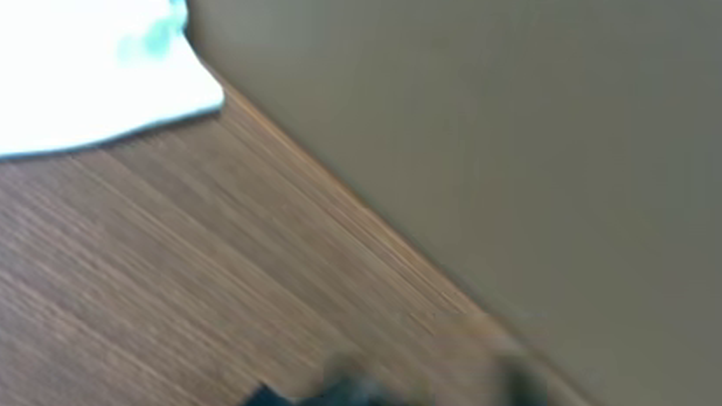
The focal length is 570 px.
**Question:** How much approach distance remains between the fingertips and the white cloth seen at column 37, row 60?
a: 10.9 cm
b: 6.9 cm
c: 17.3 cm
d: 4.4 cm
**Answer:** c

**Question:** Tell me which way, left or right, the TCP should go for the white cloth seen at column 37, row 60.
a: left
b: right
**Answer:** a

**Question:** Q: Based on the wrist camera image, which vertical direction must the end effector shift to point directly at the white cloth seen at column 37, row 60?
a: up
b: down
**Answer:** a

